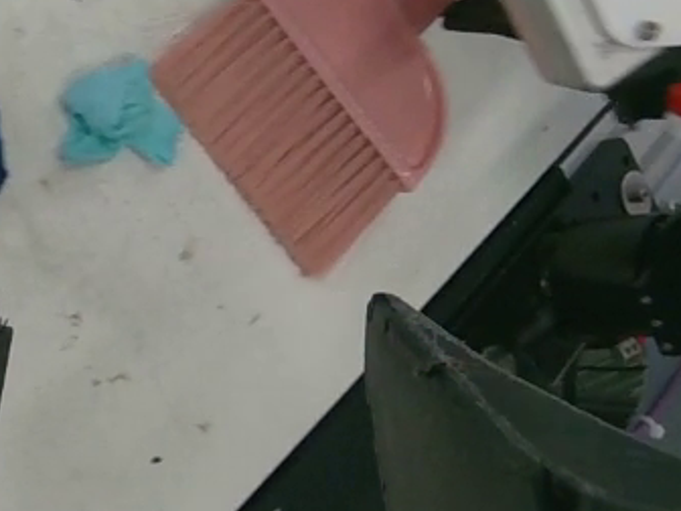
[request] Using depth, how far is the surface at (386, 39) from the surface at (270, 7)? (Unit: centimeters) Number only.
[reply] 6.8
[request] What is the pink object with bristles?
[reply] It is a hand brush.
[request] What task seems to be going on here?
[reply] It looks like a robot is sweeping scraps off a white tabletop.
[request] What's the distance to the surface at (341, 238) from the camera position? (Unit: centimeters) Number only.
[reply] 40.7
[request] Figure out whether the surface at (270, 7) or the surface at (550, 142) is nearer the camera.
[reply] surface at (270, 7)
[request] Which one's nearer, the cyan scrap seen at (118, 110) or the surface at (600, 343)?
[reply] cyan scrap seen at (118, 110)
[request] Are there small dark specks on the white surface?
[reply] Yes, several small dark specks are scattered on the white surface.
